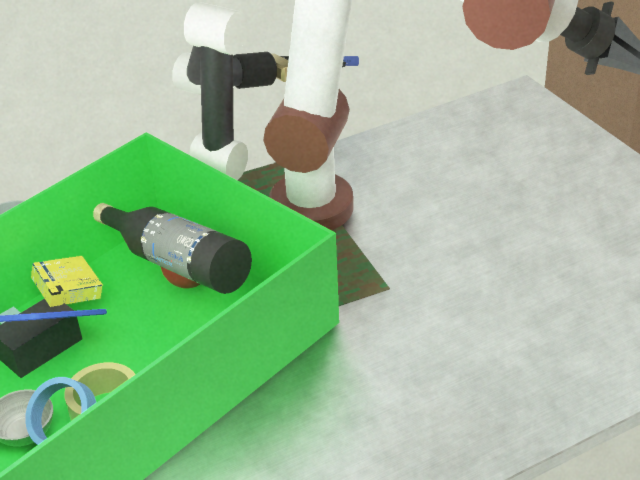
Seen from the camera, the box near x=66, y=281 lies at a depth of five feet.
Straight-line distance, the box near x=66, y=281 to pixel x=553, y=90: six feet.
The photo places the phone near x=52, y=315 at a depth of five feet.
The estimated depth of pixel x=34, y=252 from the camera is five feet.
Seen from the camera, the bottle near x=181, y=246 lies at a depth of five feet.
